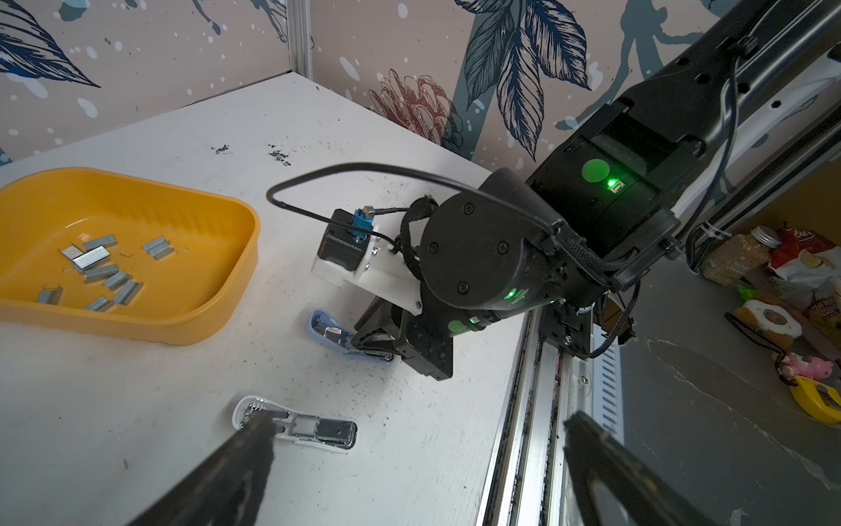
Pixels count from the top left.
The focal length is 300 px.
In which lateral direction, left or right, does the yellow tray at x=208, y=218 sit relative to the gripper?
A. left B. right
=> A
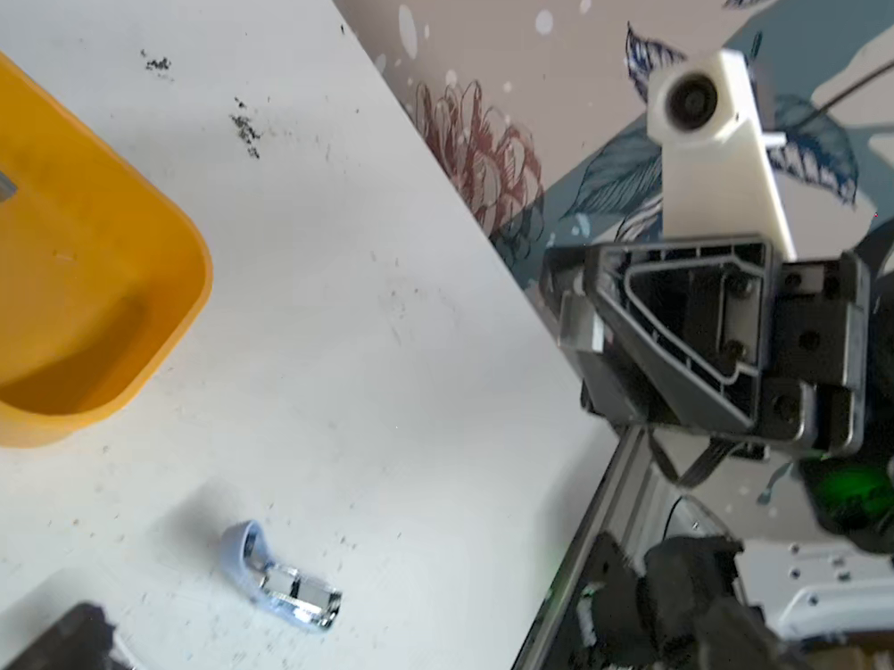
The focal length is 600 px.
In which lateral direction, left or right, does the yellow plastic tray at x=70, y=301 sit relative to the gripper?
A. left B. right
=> A
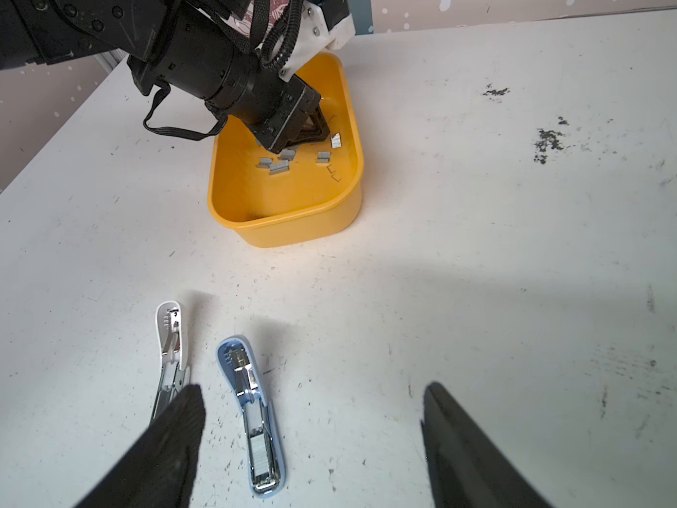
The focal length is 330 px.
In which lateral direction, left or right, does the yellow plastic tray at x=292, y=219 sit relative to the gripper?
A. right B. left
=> B
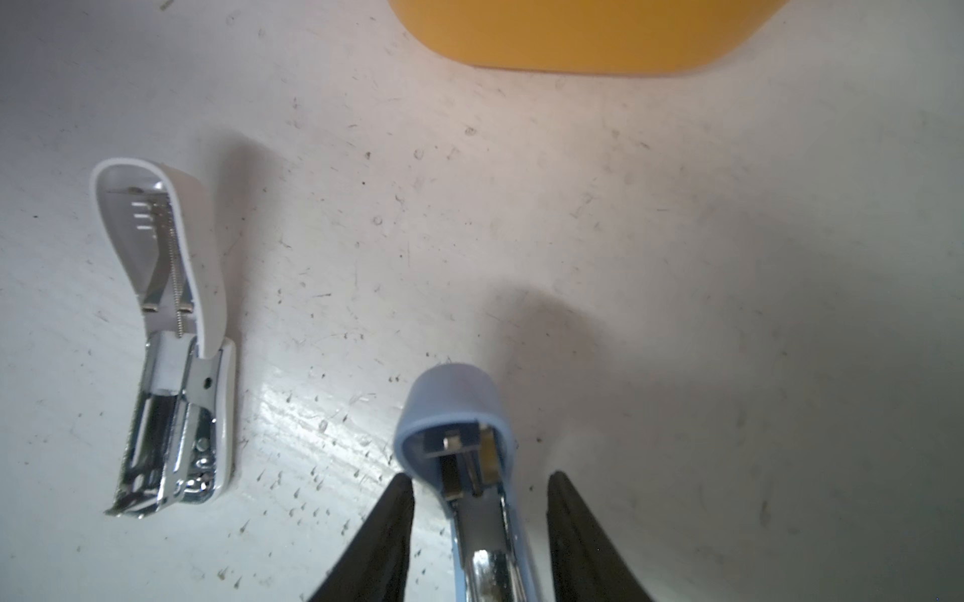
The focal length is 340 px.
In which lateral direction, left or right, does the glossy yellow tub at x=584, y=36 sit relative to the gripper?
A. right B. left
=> A
